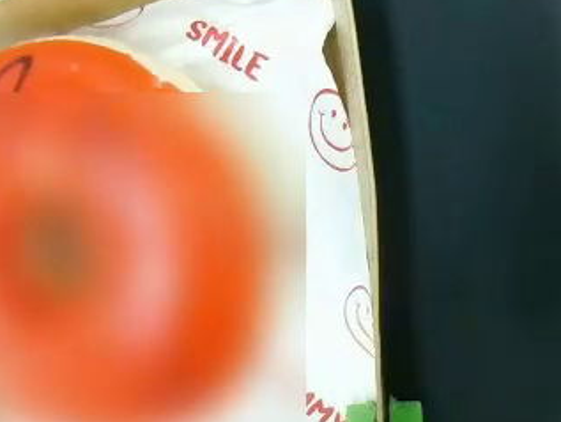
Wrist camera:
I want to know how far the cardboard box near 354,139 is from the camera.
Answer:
13.2 cm.
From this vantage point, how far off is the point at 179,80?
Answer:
That's 13.7 cm.
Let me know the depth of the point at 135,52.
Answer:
I'd say 13.6 cm.
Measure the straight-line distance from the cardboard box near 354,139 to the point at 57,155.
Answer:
Around 6.7 cm.
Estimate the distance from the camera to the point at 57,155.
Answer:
Its depth is about 14.1 cm.
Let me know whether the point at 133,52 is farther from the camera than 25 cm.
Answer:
No.
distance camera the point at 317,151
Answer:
About 13.7 cm.
